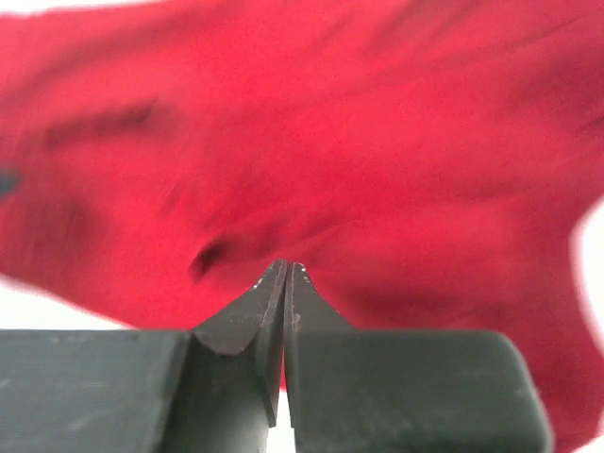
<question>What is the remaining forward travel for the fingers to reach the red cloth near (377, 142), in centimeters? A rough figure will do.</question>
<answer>It's 8 centimeters.</answer>
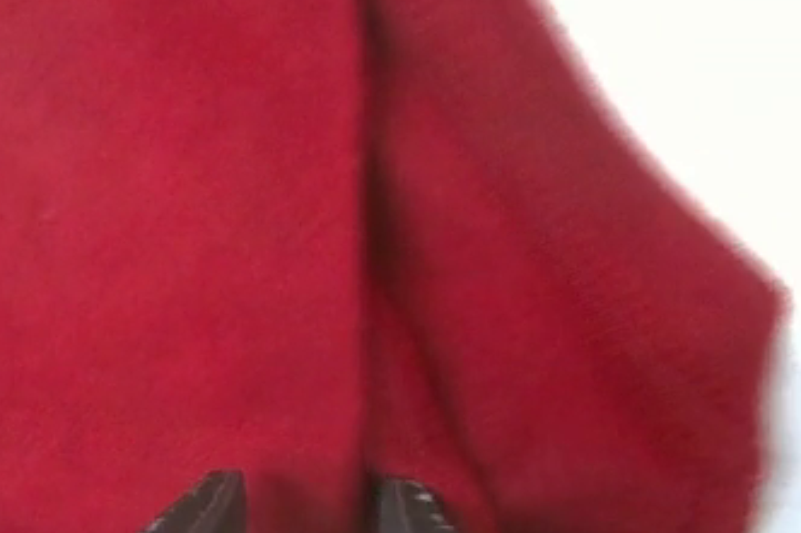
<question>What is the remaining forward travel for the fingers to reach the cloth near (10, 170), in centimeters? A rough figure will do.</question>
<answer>It's 6 centimeters.</answer>
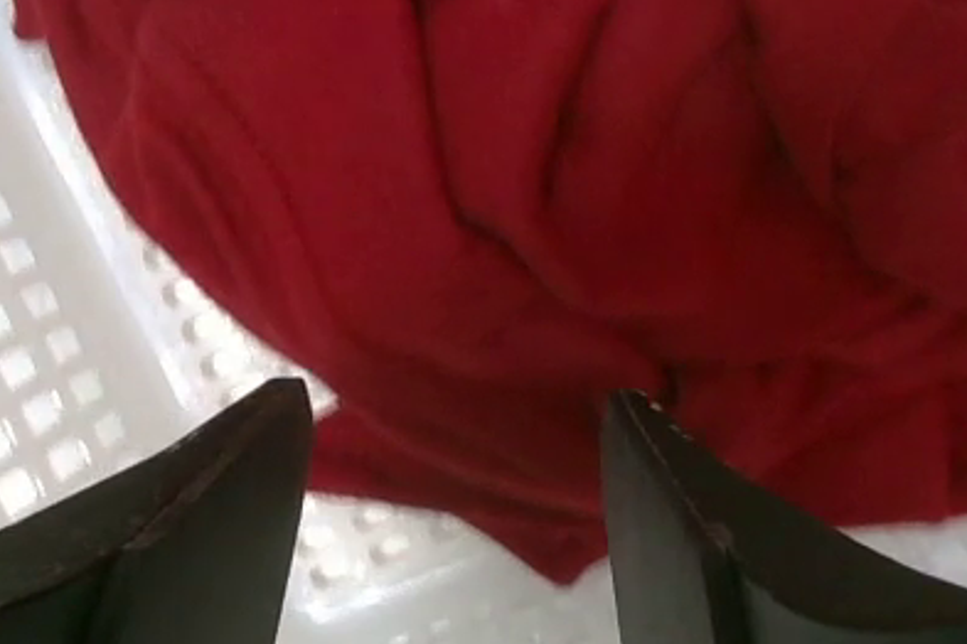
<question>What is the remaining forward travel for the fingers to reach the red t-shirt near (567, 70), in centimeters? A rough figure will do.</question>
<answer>It's 3 centimeters.</answer>
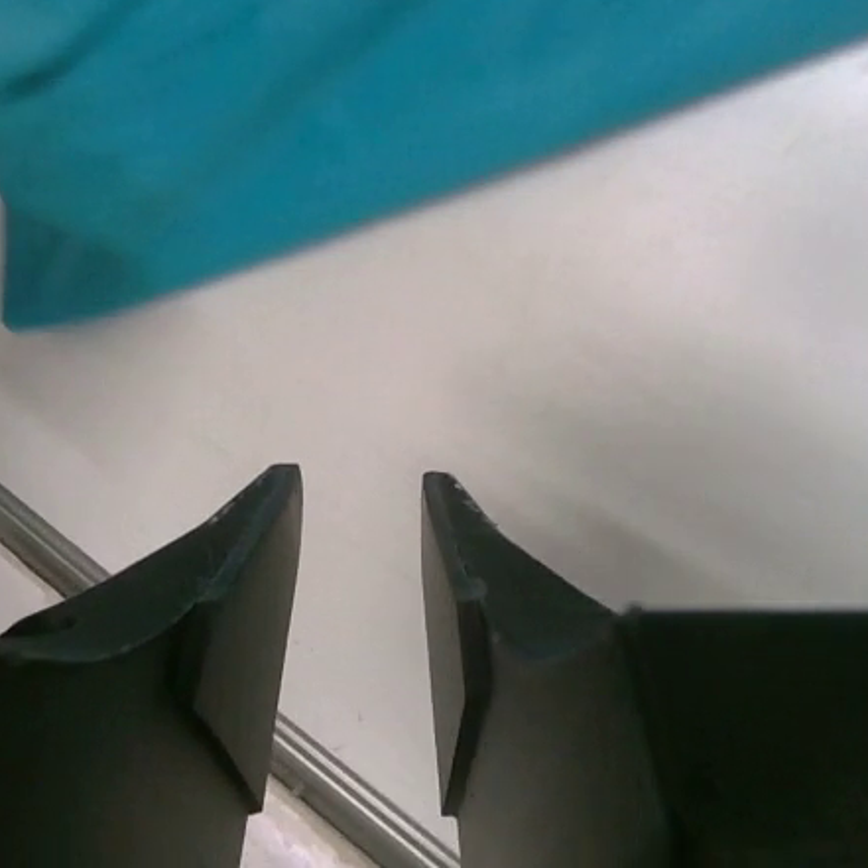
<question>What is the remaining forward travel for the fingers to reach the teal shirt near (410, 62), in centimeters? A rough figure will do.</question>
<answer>It's 17 centimeters.</answer>
